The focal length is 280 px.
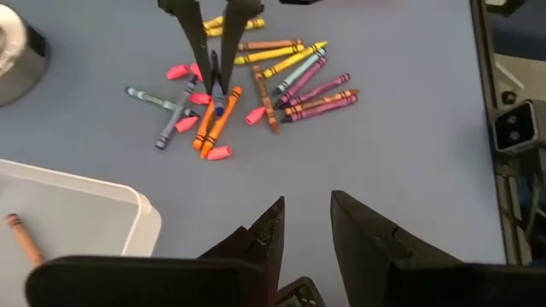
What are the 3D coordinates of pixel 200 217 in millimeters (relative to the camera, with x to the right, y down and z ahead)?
(-74, 60, 275)

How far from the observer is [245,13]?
0.211 metres

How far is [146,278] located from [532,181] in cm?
34.7

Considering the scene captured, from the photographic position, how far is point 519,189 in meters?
0.284

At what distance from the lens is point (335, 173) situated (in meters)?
0.292

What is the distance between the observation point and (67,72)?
327 mm

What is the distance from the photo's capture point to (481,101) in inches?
12.84

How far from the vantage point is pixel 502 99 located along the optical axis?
0.323 meters

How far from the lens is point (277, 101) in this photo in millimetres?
314

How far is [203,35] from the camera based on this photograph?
0.217 meters

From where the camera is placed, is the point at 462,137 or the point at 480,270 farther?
the point at 462,137

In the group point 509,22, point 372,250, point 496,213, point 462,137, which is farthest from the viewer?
point 509,22

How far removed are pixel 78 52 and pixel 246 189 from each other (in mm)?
273

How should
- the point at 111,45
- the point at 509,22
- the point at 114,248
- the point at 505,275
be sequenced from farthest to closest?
1. the point at 509,22
2. the point at 111,45
3. the point at 114,248
4. the point at 505,275

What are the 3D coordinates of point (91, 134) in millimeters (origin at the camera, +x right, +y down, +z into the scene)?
(-202, -24, 301)

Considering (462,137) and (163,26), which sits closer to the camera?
(462,137)

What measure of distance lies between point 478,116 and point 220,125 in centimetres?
29.7

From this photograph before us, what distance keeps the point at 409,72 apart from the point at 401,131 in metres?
0.083

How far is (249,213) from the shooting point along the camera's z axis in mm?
277

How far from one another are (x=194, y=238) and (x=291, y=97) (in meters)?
0.182

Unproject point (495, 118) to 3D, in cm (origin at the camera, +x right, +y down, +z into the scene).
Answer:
(24.1, -4.2, 30.0)

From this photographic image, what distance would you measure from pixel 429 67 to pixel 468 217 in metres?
0.182

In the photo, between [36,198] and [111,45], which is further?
[111,45]
